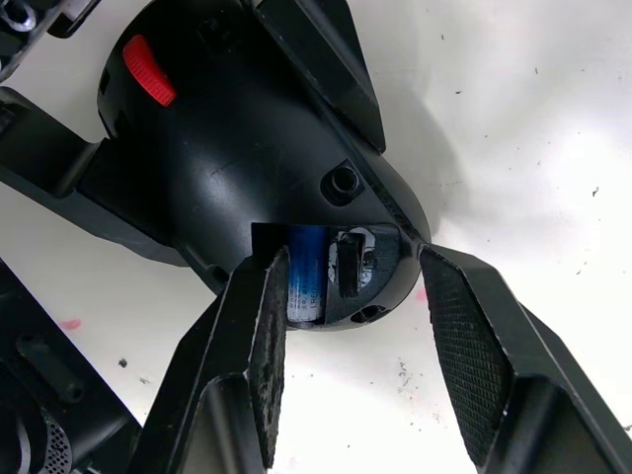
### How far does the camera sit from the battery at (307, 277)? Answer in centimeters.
11.0 cm

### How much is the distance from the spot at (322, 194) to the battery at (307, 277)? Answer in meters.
0.026 m

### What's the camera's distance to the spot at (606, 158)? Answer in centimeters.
11.4 cm

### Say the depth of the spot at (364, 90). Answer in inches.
3.6 in

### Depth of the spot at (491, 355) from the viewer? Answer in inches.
2.4 in

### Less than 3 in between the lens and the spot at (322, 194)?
no

